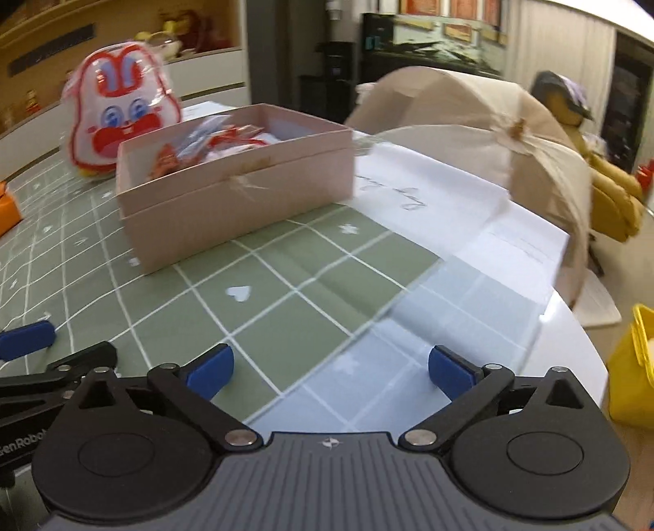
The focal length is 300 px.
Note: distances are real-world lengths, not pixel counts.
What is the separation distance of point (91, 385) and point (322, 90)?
2.328 meters

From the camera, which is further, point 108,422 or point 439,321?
point 439,321

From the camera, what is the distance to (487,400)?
0.066 meters

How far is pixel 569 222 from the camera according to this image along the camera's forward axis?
1.266 feet

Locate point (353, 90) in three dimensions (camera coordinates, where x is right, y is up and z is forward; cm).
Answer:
(18.0, 142.9, 203.5)

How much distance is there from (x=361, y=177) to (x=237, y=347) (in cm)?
22.8

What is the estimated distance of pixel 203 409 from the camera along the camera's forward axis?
0.063 meters

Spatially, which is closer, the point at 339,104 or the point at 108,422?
the point at 108,422

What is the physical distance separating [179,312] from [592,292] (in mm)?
1820

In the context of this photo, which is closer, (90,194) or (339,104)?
(90,194)

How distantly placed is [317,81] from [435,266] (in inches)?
87.94

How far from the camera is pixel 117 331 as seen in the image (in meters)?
0.159

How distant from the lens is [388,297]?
18.6 centimetres

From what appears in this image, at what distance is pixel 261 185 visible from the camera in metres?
0.218

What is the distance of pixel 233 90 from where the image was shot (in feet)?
4.032

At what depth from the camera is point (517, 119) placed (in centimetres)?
42.1

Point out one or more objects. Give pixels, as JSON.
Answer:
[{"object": "yellow bin", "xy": [638, 360]}]

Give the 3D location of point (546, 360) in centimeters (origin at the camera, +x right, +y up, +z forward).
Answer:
(13.2, -5.2, 14.7)
